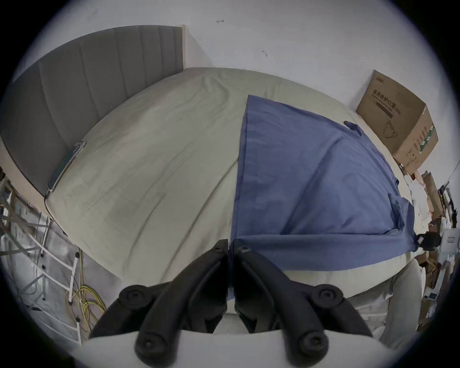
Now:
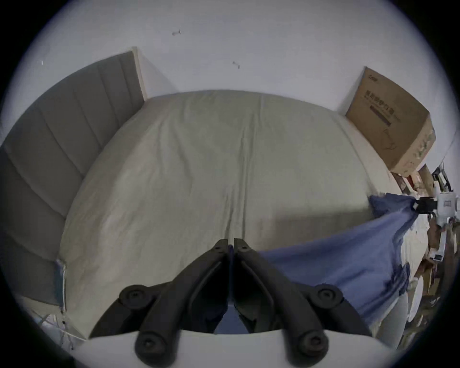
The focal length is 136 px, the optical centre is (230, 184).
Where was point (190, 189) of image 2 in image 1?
[227, 104]
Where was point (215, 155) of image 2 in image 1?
[247, 95]
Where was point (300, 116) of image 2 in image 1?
[315, 97]
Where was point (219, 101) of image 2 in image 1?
[248, 76]
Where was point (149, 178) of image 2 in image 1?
[192, 98]
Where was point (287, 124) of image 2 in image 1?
[303, 97]
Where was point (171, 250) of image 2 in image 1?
[206, 126]
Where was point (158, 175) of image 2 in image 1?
[200, 97]
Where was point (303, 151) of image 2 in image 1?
[315, 110]
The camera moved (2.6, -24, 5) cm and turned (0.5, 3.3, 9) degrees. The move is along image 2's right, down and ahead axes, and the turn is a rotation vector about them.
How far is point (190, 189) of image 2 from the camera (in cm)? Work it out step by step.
In image 1: (227, 104)
Lens distortion: too large to triangulate
Depth by eye ≈ 30.8 cm
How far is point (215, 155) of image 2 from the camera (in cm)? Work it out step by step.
In image 1: (247, 95)
Lens distortion: too large to triangulate
Depth by eye ≈ 37.6 cm
